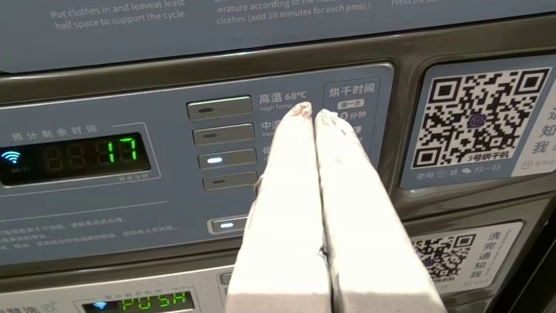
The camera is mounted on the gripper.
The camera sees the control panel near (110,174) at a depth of 25.2cm.
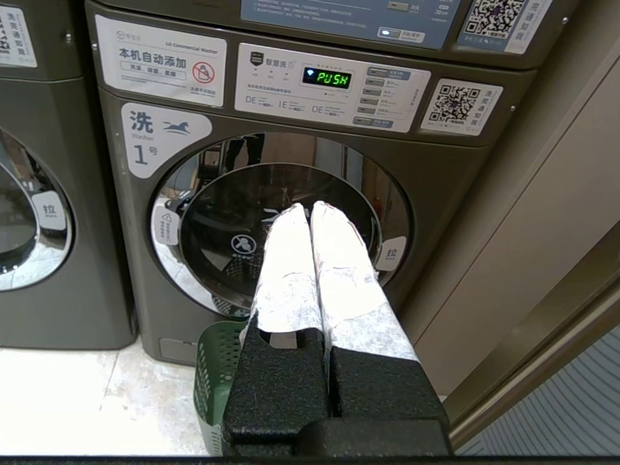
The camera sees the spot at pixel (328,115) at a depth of 66.3cm.
